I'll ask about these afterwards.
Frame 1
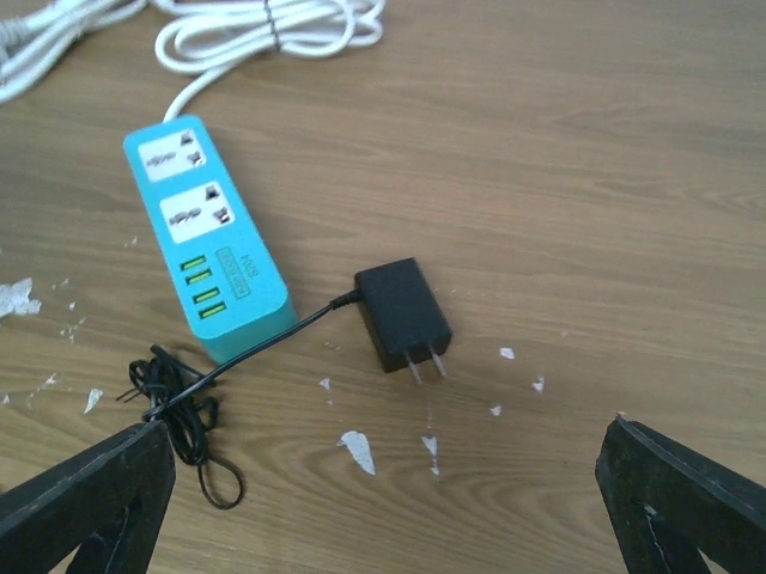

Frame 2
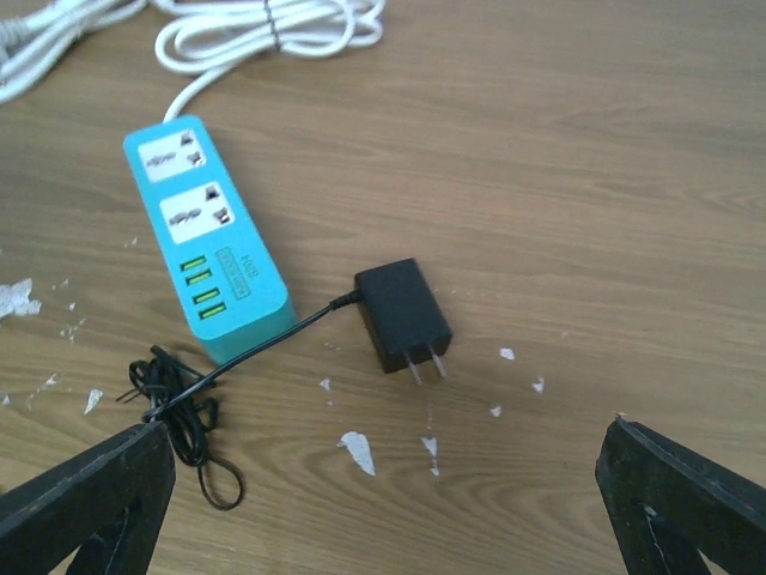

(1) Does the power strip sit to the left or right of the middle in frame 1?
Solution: left
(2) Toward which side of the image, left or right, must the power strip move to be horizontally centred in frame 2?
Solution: right
